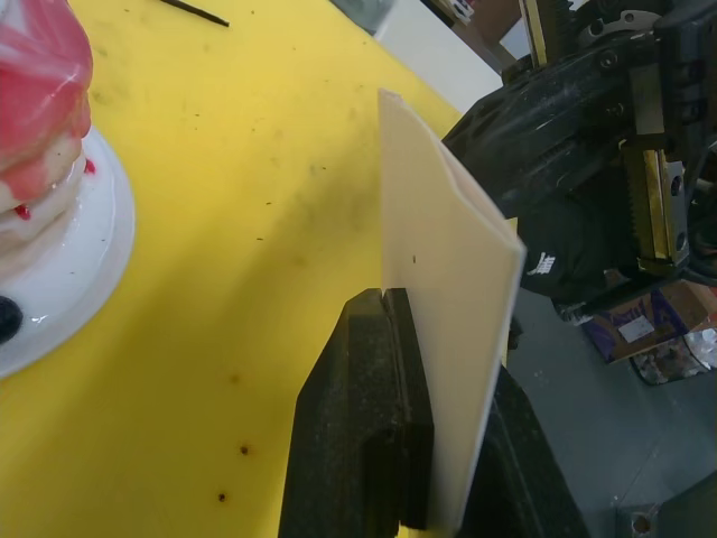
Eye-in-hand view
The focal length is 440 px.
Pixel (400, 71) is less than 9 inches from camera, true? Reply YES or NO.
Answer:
NO.
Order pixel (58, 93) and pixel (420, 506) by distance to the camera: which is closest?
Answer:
Pixel (420, 506).
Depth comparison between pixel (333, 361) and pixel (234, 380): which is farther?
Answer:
Pixel (234, 380).
